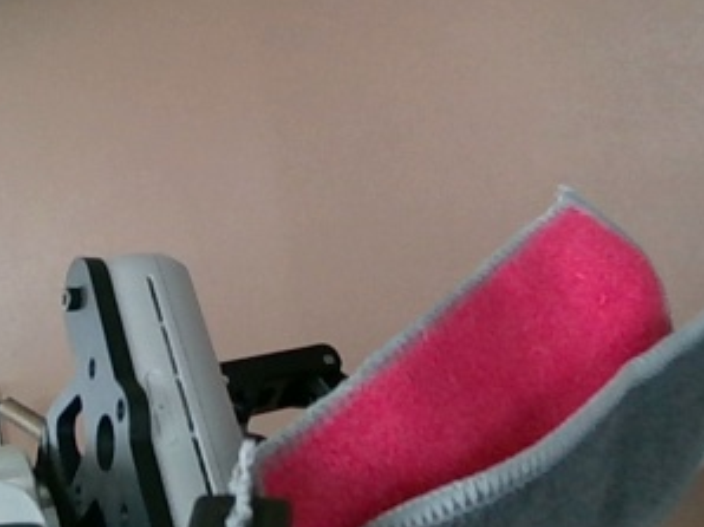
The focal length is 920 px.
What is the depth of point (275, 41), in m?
0.650
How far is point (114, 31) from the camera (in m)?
0.748
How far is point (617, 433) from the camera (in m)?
0.189
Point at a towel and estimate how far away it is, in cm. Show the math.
Position in the image: (535, 424)
Edge pixels: (461, 291), (658, 524)
Size in pixels = sqrt((658 - 461)^2 + (524 - 291)^2) = 305 px
True size: about 6.7 cm
Distance from the camera = focal length * true size / size in pixels = 920 * 6.7 / 305 = 20.2 cm
